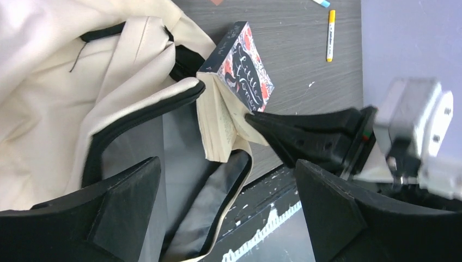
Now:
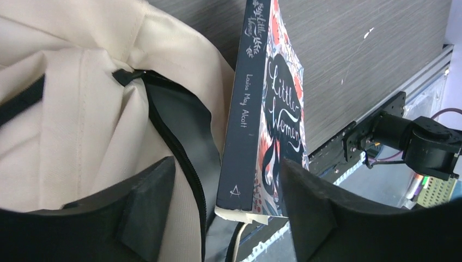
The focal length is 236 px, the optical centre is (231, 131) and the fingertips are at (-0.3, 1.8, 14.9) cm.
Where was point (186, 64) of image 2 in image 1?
[199, 46]
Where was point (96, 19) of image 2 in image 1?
[154, 9]
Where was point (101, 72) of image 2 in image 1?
[157, 27]
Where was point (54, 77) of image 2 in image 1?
[131, 22]
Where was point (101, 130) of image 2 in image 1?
[148, 53]
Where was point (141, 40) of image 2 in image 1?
[176, 28]
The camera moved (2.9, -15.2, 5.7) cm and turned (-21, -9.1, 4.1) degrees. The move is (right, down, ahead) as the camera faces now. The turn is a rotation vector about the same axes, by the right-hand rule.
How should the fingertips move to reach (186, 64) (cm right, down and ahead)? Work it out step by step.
Same point in image 1: (199, 46)
Lens distortion: small
With the camera's turn undone = (199, 46) rotated by (21, 9.1, -4.1) degrees = (223, -69)
Parallax in y = -69 - 64 = -133 px
Pixels from centre = -69 - 131 = -200 px
Depth = (focal length × move down - pixels from centre × move ahead) / parallax = (236 × (-15.2) - (-200) × 5.7) / (-133) = (-3587.2 - (-1140)) / (-133) = -2447.2 / (-133) = 18.4 cm
Right of the camera = (x - centre x) × depth / focal length = (186 - 231) × 18.4 / 236 = -3.5 cm
Down from the camera = (y - centre y) × depth / focal length = (64 - 131) × 18.4 / 236 = -5.2 cm
From the fingertips = (right, down, depth) - fingertips = (-3.5, -5.2, 18.4) - (-0.3, 1.8, 14.9) = (-3.2, -7.0, 3.5) cm
Would closing now pinch that exact spot? no
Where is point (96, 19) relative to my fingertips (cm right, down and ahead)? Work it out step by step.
Same point in image 1: (154, 9)
Lens distortion: small
With the camera's turn undone = (154, 9) rotated by (21, 9.1, -4.1) degrees = (162, -116)
Parallax in y = -116 - 19 = -135 px
Pixels from centre = -116 - 131 = -247 px
Depth = (focal length × move down - pixels from centre × move ahead) / parallax = (236 × (-15.2) - (-247) × 5.7) / (-135) = (-3587.2 - (-1407.9)) / (-135) = -2179.3 / (-135) = 16.1 cm
Right of the camera = (x - centre x) × depth / focal length = (96 - 231) × 16.1 / 236 = -9.2 cm
Down from the camera = (y - centre y) × depth / focal length = (19 - 131) × 16.1 / 236 = -7.6 cm
From the fingertips = (right, down, depth) - fingertips = (-9.2, -7.6, 16.1) - (-0.3, 1.8, 14.9) = (-8.9, -9.4, 1.2) cm
Would closing now pinch that exact spot? no
